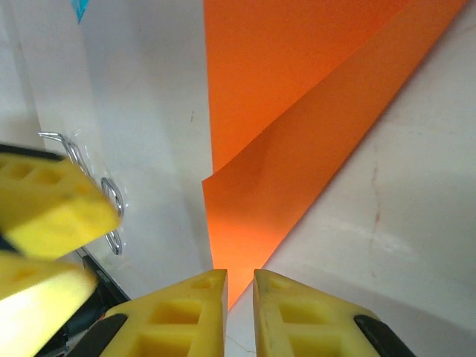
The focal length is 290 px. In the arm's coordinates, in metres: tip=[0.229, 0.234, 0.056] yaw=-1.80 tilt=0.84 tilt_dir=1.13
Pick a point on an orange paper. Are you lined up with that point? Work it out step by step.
Orange paper: pixel (305, 74)
Where the gripper would land, going straight down: (321, 235)
Gap right in the image ≈ -0.013 m
Gap up in the image ≈ 0.066 m
Image right, in the arm's axes = (cos(yaw), sin(yaw)) = (cos(-1.80), sin(-1.80)) = (-0.227, -0.974)
Image up, in the arm's axes = (-sin(yaw), cos(yaw)) = (0.974, -0.227)
Move = gap right · image right + gap up · image up = -0.013 · (-0.227, -0.974) + 0.066 · (0.974, -0.227) = (0.067, -0.002) m
Target = tip + move = (0.229, 0.234) + (0.067, -0.002) = (0.296, 0.232) m
Length of the move = √(0.067² + (-0.002)²) = 0.067 m
Lined up (within 0.02 m)? 0.067 ≥ 0.02, so no
